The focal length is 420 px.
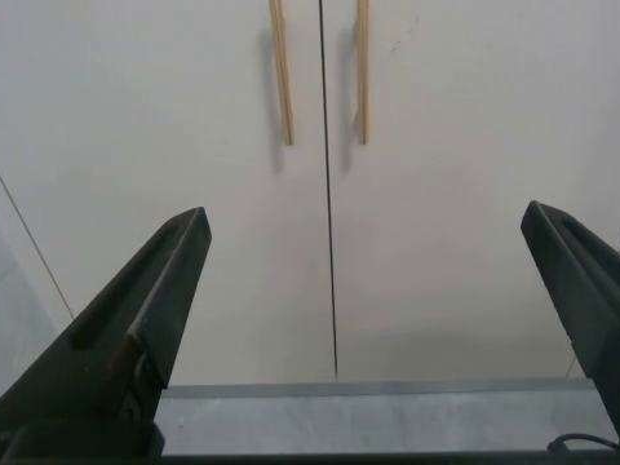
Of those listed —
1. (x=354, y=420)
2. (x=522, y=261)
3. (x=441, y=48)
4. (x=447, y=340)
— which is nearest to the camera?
(x=441, y=48)

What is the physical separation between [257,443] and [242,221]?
1.470 ft

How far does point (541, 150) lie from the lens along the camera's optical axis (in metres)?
0.46

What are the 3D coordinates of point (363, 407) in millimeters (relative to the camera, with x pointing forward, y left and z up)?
(783, -101, -329)

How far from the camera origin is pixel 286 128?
0.45 m

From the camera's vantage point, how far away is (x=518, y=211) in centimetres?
50.3

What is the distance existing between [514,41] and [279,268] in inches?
14.65

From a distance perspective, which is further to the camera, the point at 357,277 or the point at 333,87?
the point at 357,277

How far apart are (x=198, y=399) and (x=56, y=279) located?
0.37 meters

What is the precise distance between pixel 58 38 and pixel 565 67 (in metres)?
0.50

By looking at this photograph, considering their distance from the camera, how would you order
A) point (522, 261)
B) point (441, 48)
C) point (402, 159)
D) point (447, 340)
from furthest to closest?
point (447, 340)
point (522, 261)
point (402, 159)
point (441, 48)

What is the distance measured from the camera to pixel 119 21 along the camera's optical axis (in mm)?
411

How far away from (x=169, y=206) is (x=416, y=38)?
0.33 meters

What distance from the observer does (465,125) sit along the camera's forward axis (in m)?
0.45

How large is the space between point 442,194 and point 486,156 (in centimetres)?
6.4

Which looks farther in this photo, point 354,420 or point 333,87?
point 354,420

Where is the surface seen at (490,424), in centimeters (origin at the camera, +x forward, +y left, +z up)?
(74.4, -33.0, -35.1)

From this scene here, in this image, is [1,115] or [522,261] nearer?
[1,115]

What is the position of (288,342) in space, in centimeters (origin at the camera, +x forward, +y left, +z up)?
(64.7, 3.2, -16.9)

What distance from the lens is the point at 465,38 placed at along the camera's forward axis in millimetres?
399

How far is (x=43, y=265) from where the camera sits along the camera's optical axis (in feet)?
1.91

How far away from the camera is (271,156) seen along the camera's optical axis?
47.7cm

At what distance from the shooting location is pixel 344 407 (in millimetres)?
786
